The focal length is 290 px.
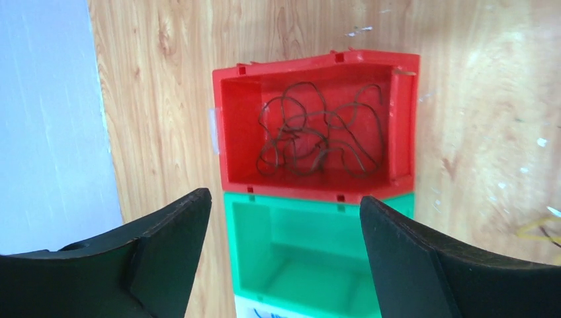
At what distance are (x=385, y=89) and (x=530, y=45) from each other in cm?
11.5

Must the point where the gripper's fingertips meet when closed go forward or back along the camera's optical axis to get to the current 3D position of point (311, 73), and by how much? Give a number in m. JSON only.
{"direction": "forward", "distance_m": 0.102}

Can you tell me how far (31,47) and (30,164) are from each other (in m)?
0.156

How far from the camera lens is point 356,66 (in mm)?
228

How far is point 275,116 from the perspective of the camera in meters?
0.333

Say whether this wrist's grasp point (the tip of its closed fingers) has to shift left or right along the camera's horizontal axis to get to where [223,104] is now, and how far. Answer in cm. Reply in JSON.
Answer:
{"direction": "left", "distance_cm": 5.9}

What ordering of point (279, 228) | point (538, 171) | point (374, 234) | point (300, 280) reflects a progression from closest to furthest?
point (374, 234)
point (538, 171)
point (300, 280)
point (279, 228)

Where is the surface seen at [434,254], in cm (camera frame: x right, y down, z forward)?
(3.9, 2.5, 7.5)

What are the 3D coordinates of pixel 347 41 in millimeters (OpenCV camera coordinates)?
(63, -121, 287)

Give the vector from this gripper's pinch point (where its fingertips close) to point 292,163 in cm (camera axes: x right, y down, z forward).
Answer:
(0.9, -1.6, 18.5)

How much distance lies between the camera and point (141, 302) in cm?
8.2

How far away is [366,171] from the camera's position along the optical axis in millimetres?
298

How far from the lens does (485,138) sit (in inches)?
10.04

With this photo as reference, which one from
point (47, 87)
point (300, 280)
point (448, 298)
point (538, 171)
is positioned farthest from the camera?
point (47, 87)

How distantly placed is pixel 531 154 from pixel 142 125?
0.475 metres

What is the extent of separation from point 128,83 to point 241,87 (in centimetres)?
23.9

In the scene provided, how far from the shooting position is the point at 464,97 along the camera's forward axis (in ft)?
0.838

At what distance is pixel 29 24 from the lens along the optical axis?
37.2cm

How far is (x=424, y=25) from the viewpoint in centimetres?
25.7

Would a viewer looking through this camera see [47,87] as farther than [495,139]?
Yes

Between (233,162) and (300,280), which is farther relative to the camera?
(300,280)

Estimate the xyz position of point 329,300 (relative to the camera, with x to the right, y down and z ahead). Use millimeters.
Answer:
(45, 140, 287)

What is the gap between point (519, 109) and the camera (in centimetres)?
24.1

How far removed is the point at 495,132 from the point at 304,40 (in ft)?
0.667

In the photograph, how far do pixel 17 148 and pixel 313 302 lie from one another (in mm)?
420

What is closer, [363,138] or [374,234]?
[374,234]

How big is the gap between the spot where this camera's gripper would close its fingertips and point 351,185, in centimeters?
12.0
